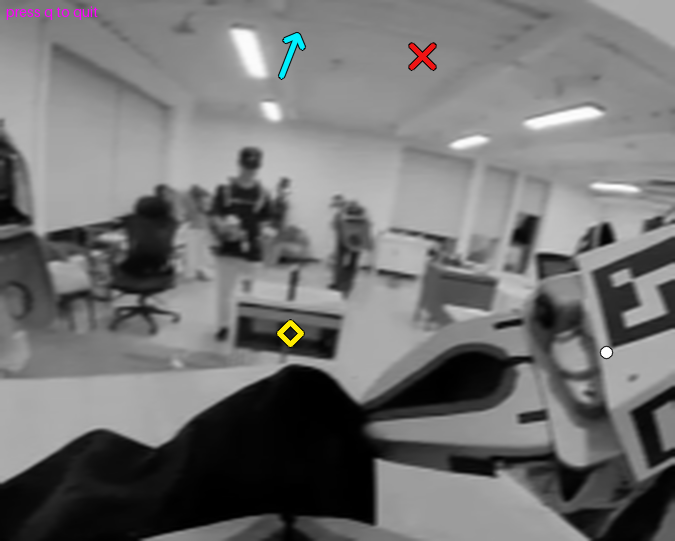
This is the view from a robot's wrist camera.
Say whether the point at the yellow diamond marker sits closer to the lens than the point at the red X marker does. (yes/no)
Yes.
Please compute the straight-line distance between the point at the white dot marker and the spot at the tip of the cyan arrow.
4.10 meters.
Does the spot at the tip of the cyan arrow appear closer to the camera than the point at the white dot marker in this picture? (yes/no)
No.
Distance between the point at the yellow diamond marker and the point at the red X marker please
3.09 meters.
